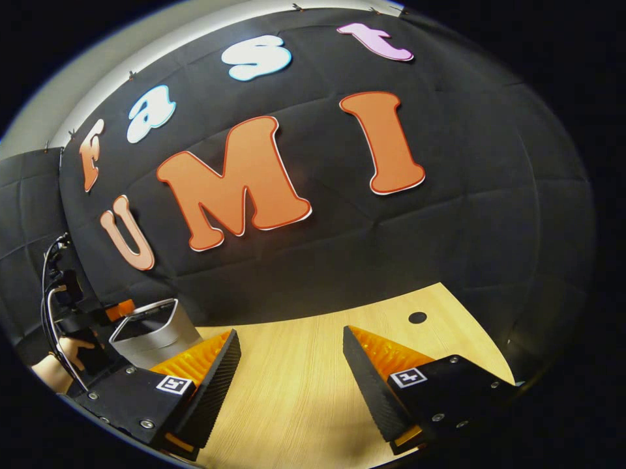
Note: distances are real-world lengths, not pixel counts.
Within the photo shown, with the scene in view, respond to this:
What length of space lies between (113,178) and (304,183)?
70.1cm

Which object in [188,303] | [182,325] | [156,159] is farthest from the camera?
[188,303]

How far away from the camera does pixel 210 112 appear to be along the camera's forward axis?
436mm

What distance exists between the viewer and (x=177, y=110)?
0.424 metres

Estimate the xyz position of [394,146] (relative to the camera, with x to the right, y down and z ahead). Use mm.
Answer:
(223, -260, 473)

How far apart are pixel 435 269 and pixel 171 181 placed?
872 millimetres

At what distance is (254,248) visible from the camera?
56.0cm

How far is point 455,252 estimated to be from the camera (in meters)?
0.568

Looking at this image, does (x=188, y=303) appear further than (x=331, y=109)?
Yes

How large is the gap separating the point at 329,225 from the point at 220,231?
0.986 ft

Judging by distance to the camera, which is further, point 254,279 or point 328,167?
point 254,279

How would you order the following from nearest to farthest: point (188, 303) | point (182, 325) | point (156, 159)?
point (182, 325), point (156, 159), point (188, 303)

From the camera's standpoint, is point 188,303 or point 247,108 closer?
point 247,108

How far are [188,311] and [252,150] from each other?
2.252 ft

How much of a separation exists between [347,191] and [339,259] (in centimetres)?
20.9

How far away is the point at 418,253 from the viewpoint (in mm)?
569

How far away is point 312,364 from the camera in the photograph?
429mm

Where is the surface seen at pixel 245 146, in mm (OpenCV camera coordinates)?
(-164, -257, 468)

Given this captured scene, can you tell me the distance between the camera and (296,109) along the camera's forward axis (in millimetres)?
445

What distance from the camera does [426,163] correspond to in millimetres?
485

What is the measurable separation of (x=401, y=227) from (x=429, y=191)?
0.143 metres

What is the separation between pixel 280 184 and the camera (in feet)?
1.650

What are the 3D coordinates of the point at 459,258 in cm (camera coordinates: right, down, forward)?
(50.2, 8.4, 57.4)
